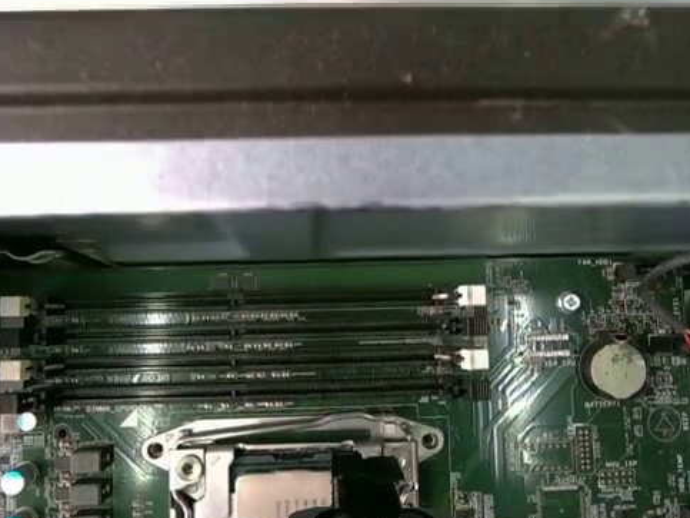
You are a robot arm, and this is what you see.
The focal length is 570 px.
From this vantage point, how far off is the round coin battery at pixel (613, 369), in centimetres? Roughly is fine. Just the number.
20
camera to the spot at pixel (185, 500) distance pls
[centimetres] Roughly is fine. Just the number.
18
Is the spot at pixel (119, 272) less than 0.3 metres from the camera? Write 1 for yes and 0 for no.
1
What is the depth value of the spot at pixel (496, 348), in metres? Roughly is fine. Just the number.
0.20
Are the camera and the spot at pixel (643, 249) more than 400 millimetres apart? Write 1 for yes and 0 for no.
0
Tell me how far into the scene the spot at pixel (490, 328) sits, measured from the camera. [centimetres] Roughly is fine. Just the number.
20
